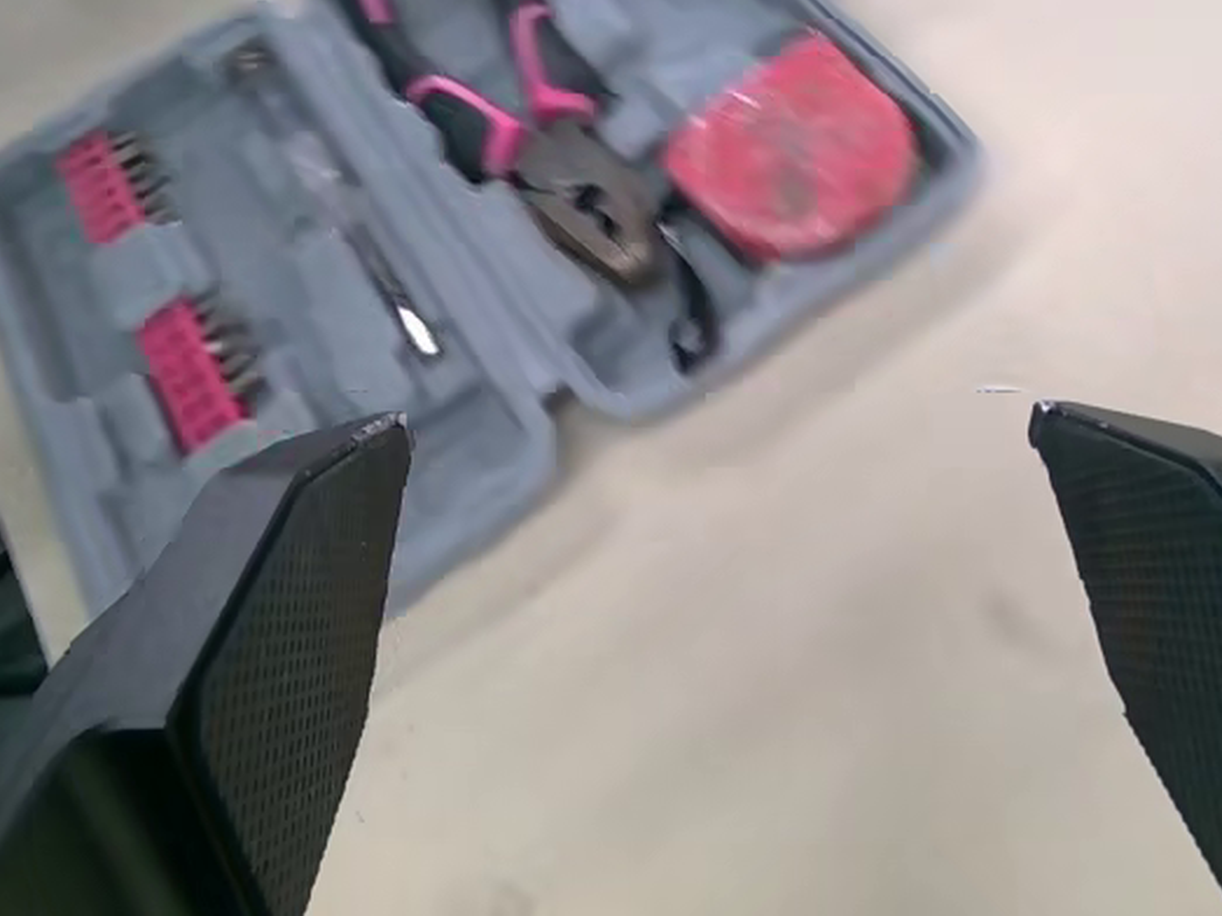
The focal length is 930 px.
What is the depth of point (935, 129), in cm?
23.6
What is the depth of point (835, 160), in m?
0.235
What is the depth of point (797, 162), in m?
0.238
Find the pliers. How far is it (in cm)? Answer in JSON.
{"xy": [592, 204], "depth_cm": 24.7}
